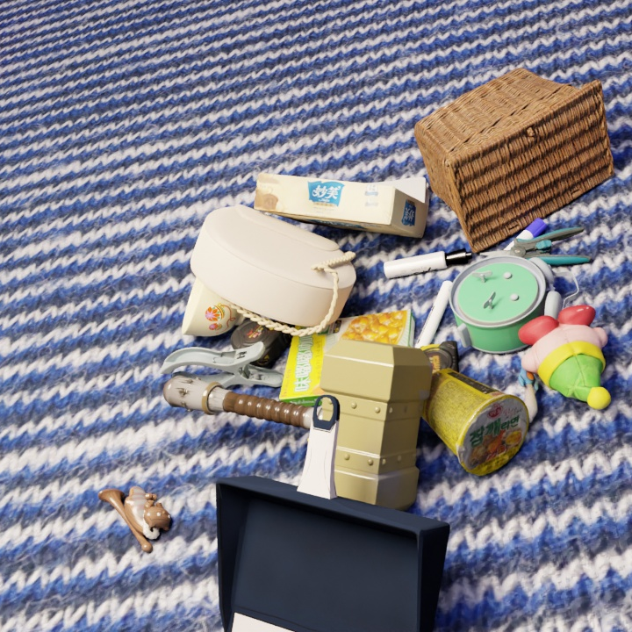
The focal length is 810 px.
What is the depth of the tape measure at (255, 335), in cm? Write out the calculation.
Edges: (231, 334), (282, 353)
Actual span ≈ 7.5 cm
Span in the image = √((282 - 231)² + (353 - 334)²) = 54 px
Distance = focal length · actual span / span in the image = 810 · 7.5 / 54 = 112.5 cm
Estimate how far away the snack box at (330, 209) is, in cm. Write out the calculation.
Edges: (253, 203), (428, 209)
Actual span ≈ 25.2 cm
Span in the image = √((428 - 253)² + (209 - 203)²) = 175 px
Distance = focal length · actual span / span in the image = 810 · 25.2 / 175 = 116.6 cm
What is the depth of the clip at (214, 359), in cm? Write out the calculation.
Edges: (159, 371), (281, 372)
Actual span ≈ 16.4 cm
Span in the image = √((281 - 159)² + (372 - 371)²) = 122 px
Distance = focal length · actual span / span in the image = 810 · 16.4 / 122 = 108.9 cm
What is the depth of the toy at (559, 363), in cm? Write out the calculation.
Edges: (590, 305), (590, 407)
Actual span ≈ 11.8 cm
Span in the image = 407 - 305 = 102 px
Distance = focal length · actual span / span in the image = 810 · 11.8 / 102 = 93.7 cm
